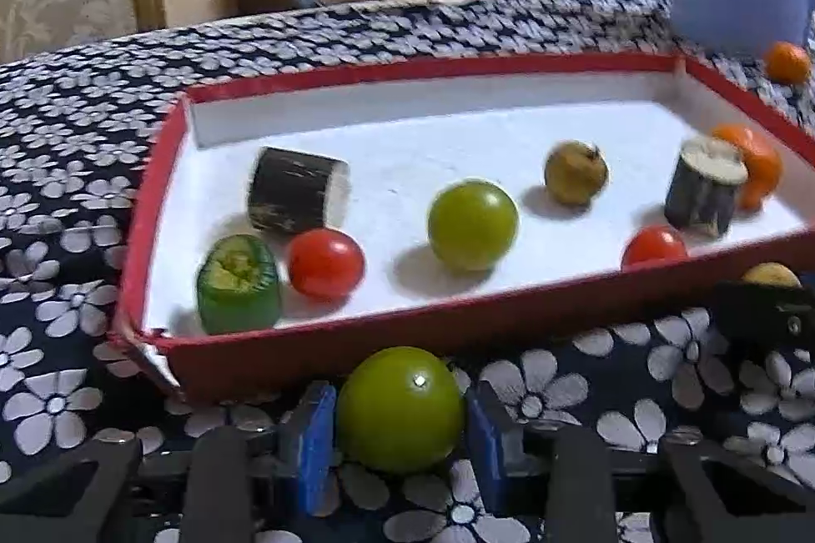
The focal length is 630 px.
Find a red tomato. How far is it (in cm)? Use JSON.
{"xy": [324, 258], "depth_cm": 21.5}
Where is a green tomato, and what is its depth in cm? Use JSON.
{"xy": [398, 408], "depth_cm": 14.3}
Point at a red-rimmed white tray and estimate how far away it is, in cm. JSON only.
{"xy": [412, 126], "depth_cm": 34.4}
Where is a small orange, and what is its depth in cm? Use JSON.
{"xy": [760, 152], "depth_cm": 26.3}
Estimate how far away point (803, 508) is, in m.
0.066
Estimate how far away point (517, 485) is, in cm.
10.0
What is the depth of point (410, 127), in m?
0.344
